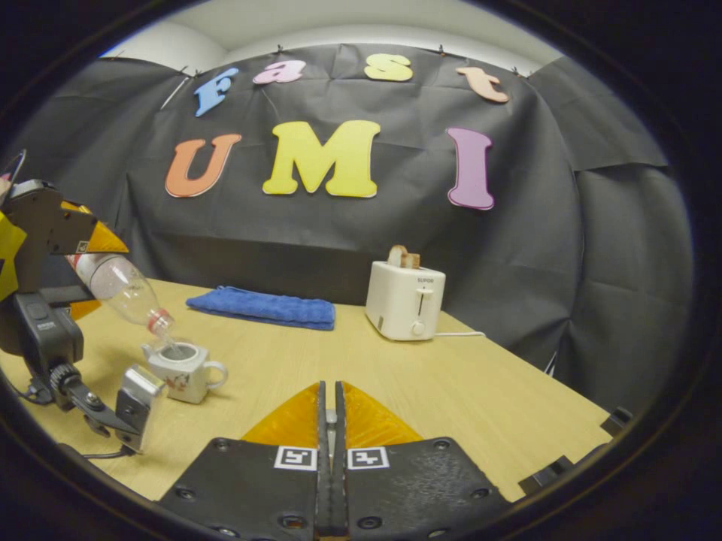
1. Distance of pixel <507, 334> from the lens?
Approximately 68.3 cm.
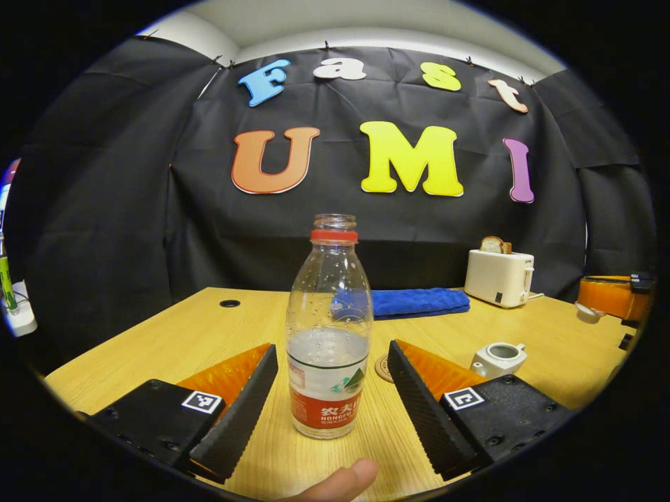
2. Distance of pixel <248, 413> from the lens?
Approximately 7.4 cm.
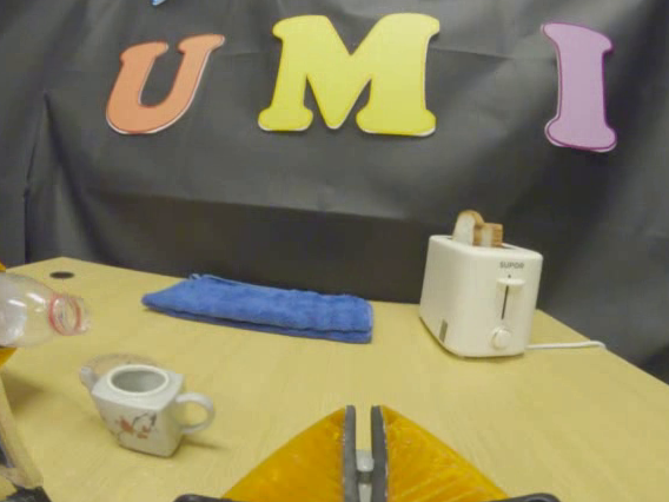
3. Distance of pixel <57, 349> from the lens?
Approximately 34.9 cm.
